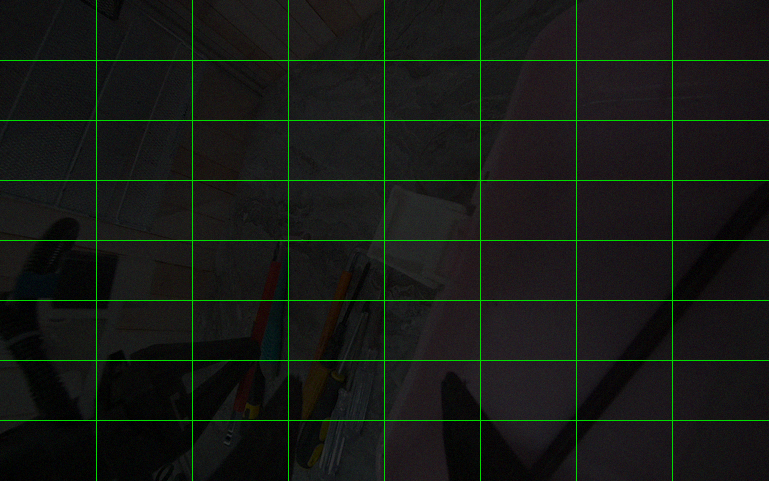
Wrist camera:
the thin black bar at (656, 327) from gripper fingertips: 156 mm
